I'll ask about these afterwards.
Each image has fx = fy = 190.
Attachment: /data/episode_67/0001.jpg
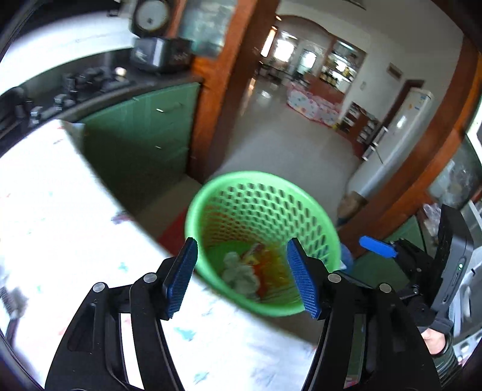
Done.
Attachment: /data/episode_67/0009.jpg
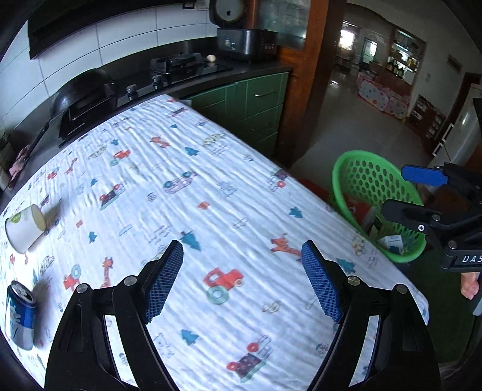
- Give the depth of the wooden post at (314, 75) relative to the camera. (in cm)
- ~79.5 cm
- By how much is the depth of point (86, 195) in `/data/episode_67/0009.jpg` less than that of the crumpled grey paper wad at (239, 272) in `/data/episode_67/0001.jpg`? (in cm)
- 11.8 cm
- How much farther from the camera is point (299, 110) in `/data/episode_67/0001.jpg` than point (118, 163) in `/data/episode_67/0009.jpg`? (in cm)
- 309.7 cm
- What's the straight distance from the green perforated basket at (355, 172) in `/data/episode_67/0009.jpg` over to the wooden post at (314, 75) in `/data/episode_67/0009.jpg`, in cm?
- ~71.7 cm
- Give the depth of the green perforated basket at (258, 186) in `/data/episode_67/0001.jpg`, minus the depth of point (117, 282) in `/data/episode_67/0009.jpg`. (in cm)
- 22.1 cm
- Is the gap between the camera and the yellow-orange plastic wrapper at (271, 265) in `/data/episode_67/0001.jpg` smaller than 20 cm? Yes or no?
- no
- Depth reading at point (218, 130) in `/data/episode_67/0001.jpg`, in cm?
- ~109.1 cm
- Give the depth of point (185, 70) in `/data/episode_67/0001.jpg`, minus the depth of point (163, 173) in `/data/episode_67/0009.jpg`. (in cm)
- 54.1 cm
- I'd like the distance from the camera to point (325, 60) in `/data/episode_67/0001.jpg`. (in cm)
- ~328.3 cm
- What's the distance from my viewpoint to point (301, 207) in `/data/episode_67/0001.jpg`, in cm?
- ~38.6 cm
